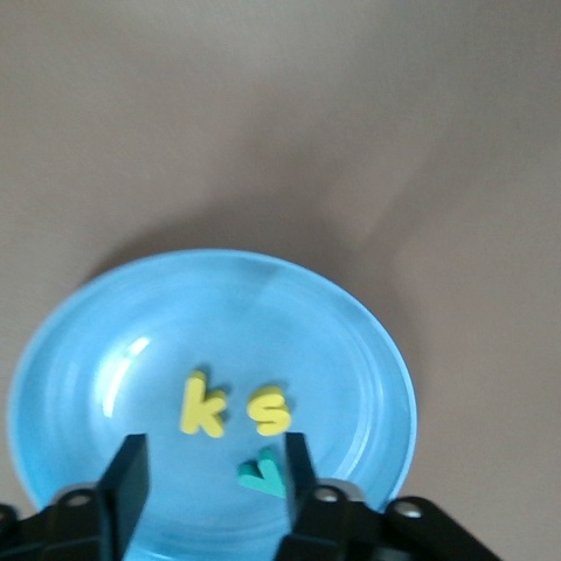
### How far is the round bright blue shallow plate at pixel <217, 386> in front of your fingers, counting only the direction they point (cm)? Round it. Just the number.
7

